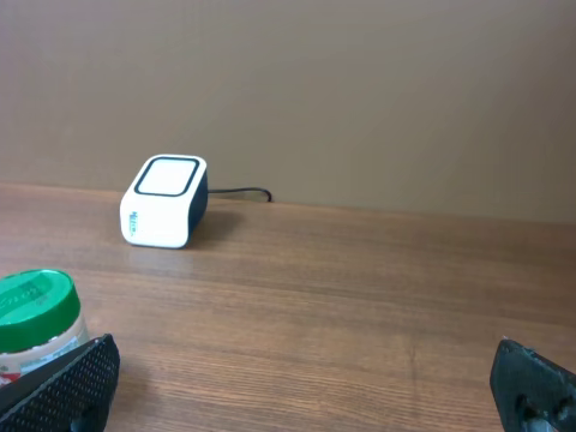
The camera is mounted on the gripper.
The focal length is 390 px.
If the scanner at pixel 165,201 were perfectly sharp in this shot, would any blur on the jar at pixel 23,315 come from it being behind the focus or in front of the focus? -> in front of the focus
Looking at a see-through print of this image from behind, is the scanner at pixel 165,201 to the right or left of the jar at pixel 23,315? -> left
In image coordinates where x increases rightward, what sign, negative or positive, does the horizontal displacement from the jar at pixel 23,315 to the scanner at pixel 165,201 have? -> positive
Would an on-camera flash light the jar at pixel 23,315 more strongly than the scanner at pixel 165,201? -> yes
